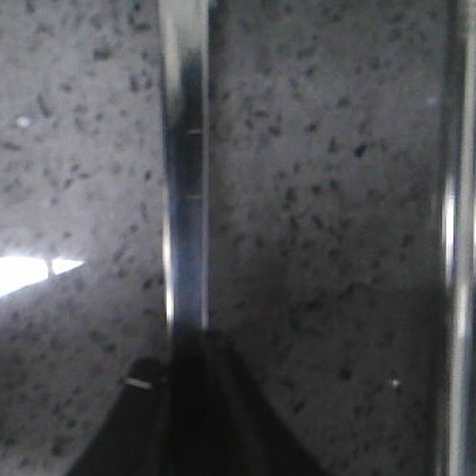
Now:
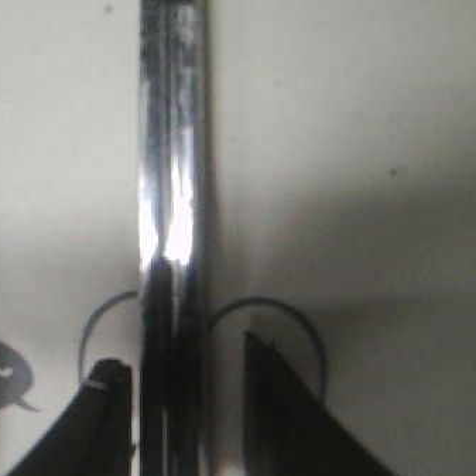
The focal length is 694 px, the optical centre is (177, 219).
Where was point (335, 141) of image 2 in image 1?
out of view
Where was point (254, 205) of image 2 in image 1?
out of view
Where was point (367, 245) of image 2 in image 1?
out of view
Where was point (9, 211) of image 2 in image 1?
out of view
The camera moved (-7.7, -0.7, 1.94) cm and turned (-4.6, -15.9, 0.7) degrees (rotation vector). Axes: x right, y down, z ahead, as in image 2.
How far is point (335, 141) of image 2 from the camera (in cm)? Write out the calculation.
Same point in image 1: out of view, so can't triangulate
Depth ≈ 11.7 cm
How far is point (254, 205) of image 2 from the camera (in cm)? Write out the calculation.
Same point in image 1: out of view, so can't triangulate
Depth ≈ 12.3 cm
